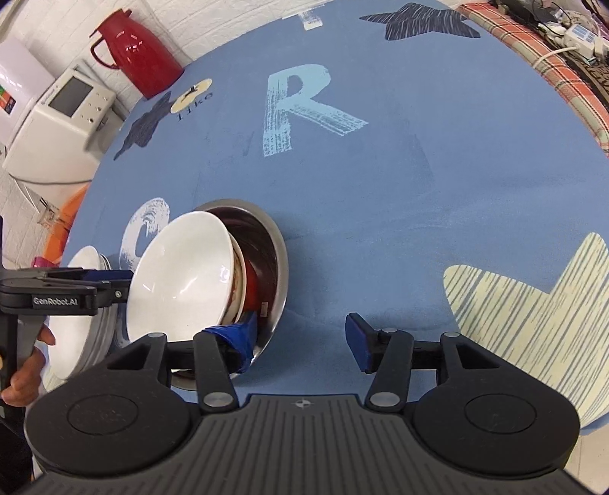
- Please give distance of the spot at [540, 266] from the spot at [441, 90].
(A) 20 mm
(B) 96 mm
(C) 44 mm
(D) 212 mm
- (D)
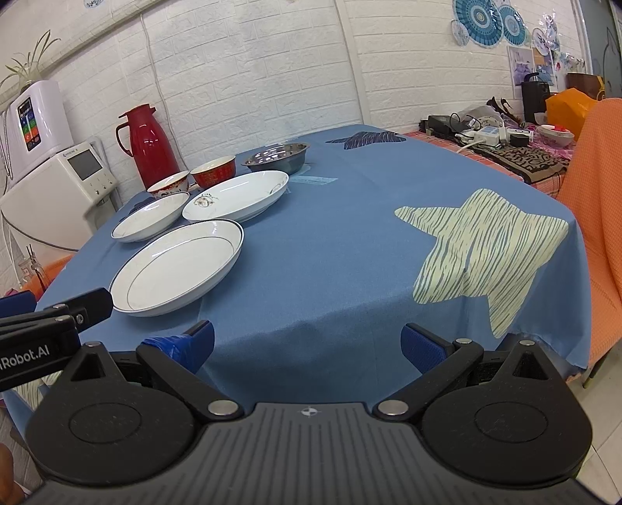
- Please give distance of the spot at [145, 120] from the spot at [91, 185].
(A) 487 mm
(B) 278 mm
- (B)
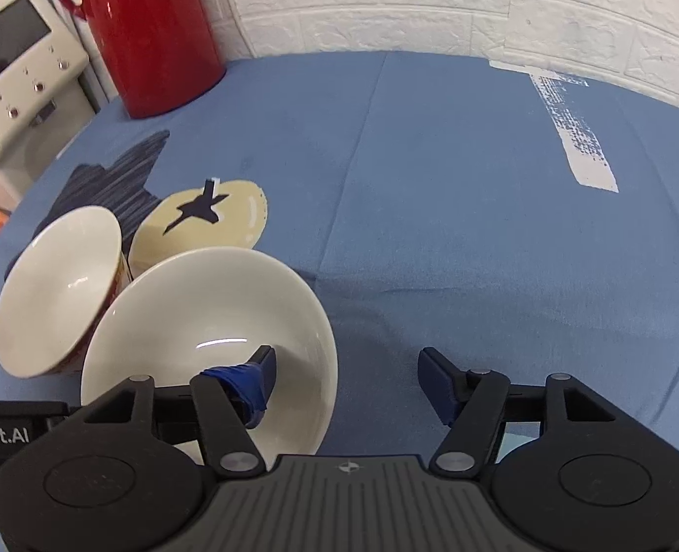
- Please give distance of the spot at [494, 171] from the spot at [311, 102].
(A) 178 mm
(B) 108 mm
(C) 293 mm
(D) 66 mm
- (A)
